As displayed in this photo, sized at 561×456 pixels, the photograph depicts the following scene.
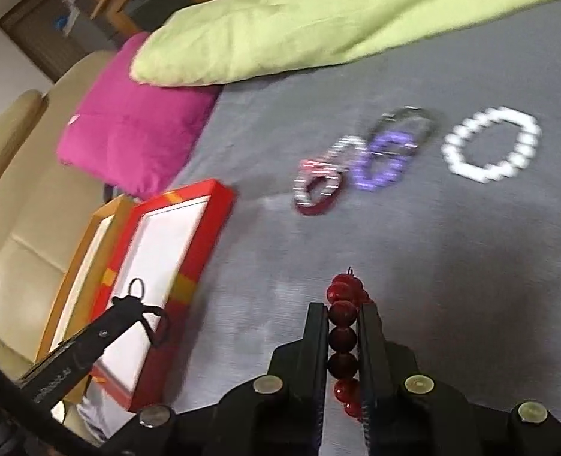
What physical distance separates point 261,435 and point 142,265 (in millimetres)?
483

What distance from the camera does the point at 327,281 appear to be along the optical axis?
25.7 cm

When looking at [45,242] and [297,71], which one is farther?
[45,242]

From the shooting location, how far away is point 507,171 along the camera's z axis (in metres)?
0.20

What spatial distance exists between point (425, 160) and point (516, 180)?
0.250 ft

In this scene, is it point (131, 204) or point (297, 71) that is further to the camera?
point (131, 204)

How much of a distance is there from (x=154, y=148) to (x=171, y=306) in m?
0.35

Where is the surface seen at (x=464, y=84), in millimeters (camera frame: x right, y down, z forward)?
(155, -124, 270)

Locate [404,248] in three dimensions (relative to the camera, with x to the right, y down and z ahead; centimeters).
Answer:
(7.9, 1.4, 22.6)

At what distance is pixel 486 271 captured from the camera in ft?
0.58

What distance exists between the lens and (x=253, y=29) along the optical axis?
0.46m

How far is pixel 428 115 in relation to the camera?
0.915 ft

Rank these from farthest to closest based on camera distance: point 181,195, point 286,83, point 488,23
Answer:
point 286,83, point 181,195, point 488,23

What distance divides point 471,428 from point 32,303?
87.3 centimetres

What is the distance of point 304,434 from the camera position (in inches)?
2.70

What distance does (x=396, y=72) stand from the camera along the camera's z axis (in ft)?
1.15

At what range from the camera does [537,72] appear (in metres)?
0.22
